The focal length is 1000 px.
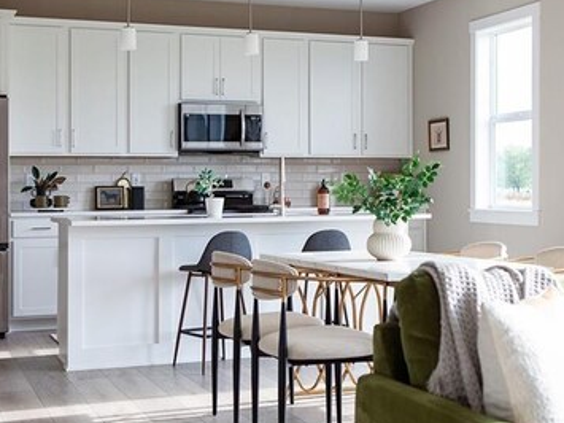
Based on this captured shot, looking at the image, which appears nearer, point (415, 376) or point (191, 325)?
point (415, 376)

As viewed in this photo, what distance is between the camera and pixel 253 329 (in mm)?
4232

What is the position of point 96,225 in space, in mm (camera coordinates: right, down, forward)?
(-1072, 78, 5880)

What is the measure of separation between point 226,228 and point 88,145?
7.57ft

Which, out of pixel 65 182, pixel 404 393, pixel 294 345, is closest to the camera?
pixel 404 393

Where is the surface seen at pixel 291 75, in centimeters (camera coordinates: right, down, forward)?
(8, -117, 864)

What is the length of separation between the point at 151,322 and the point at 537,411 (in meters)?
4.11

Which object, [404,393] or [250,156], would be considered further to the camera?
[250,156]

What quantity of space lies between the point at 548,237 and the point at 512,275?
14.6ft

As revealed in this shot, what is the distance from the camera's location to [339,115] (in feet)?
28.7

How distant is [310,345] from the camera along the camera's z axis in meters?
3.99

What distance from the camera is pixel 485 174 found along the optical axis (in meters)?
7.87

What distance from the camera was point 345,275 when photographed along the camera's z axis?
4.53m

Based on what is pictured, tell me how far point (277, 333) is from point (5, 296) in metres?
3.74

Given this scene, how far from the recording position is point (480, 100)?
784 cm

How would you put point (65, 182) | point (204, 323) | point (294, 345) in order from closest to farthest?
point (294, 345)
point (204, 323)
point (65, 182)

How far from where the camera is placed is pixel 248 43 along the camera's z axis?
20.4 ft

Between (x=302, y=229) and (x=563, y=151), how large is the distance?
188cm

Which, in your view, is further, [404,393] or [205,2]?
[205,2]

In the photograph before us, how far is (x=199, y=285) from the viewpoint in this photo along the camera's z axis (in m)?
6.20

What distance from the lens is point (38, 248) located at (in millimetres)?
7717

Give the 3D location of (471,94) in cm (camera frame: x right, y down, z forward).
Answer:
(150, -93, 789)

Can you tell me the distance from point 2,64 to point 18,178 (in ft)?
3.26
